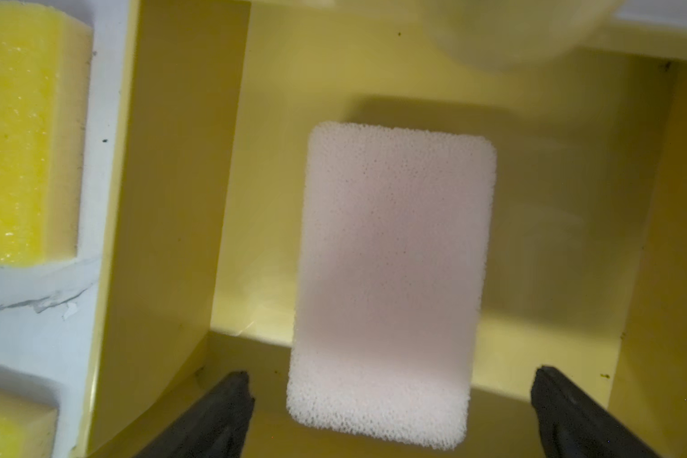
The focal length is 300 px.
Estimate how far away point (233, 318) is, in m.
0.15
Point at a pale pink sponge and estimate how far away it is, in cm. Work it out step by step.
Position in the image: (392, 276)
Opposite edges: (371, 436), (406, 129)
Size in pixels = √((406 - 371)² + (436 - 129)²) = 309 px
True size ≈ 11.1 cm
Depth = focal length · true size / size in pixels = 300 · 11.1 / 309 = 10.8 cm
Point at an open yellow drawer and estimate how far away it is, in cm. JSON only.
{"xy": [171, 182], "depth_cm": 11.1}
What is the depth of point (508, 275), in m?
0.14
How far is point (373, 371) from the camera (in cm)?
11.6
